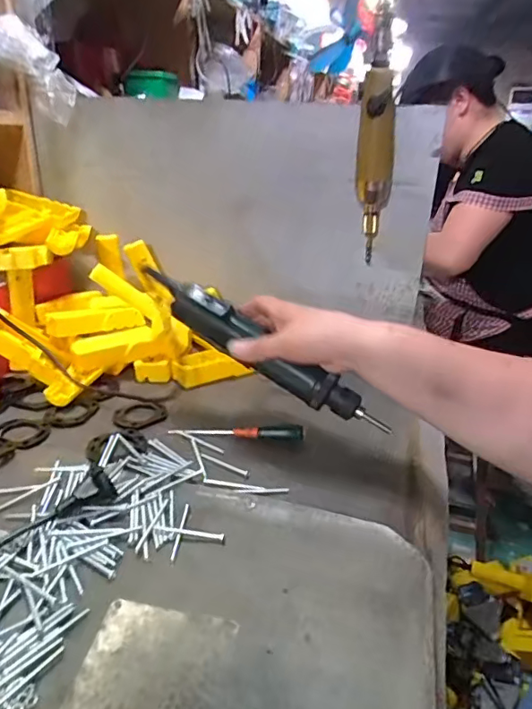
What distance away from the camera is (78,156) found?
70.9cm

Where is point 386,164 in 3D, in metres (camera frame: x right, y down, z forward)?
(0.142, -0.224, 0.605)

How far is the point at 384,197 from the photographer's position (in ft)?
2.01

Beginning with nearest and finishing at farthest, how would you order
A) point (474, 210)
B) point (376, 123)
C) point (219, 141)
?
point (376, 123)
point (219, 141)
point (474, 210)

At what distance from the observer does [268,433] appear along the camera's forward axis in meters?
0.53

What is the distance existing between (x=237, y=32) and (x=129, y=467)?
1.56m

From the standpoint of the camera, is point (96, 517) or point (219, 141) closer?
point (96, 517)

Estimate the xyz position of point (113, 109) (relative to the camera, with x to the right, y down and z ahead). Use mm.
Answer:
(-199, -320, 670)

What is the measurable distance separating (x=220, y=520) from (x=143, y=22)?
120.5 cm

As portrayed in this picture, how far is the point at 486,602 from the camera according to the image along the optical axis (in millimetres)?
1052

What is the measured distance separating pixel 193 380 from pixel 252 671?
37.1 centimetres

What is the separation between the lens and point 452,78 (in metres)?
1.27

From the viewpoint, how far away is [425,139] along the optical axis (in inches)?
23.13

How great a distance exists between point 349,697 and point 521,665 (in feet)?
2.69

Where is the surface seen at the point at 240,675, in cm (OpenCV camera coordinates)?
(-1.5, 19.1, 30.5)

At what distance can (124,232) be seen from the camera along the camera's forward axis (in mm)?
757

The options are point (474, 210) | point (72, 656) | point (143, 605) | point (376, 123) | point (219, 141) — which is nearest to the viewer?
point (72, 656)

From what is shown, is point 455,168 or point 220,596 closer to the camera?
point 220,596

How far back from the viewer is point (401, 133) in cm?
58.4

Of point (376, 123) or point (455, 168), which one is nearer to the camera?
point (376, 123)

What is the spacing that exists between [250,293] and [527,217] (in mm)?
750

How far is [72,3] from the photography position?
1.20 metres

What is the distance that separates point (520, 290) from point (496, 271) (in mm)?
115
